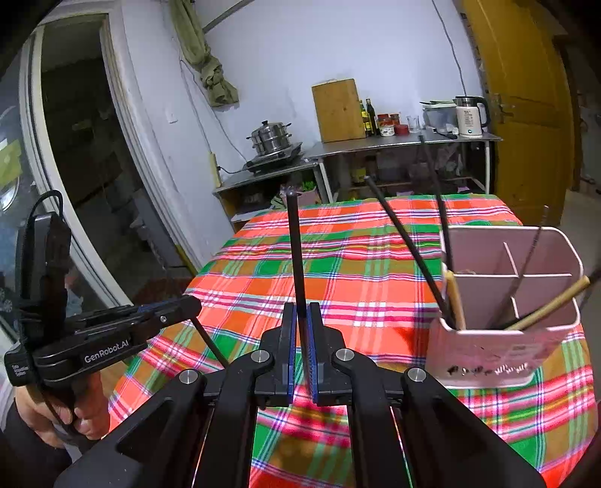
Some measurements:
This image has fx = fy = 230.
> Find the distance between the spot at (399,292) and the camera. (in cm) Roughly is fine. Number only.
31
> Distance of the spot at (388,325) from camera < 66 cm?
yes
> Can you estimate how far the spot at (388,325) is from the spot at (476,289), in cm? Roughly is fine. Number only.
14
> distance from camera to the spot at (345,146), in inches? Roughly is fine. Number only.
48
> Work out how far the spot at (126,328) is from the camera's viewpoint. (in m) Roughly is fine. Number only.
0.11
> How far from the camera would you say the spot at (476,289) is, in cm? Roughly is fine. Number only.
15
